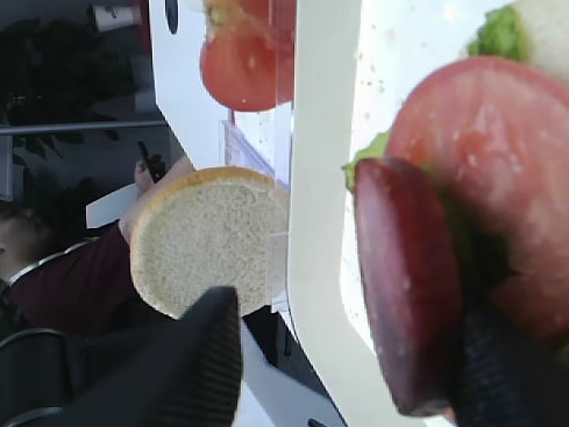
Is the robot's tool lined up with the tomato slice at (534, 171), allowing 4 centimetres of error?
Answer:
no
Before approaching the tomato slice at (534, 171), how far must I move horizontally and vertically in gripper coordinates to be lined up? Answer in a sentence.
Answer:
The alignment correction needed for the tomato slice at (534, 171) in the gripper's own frame is 0.038 metres right and 0.034 metres up.
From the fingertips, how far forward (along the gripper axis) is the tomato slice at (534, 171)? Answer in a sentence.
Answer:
Only counting the approach direction, the tomato slice at (534, 171) is forward of the fingertip plane by 0.006 metres.
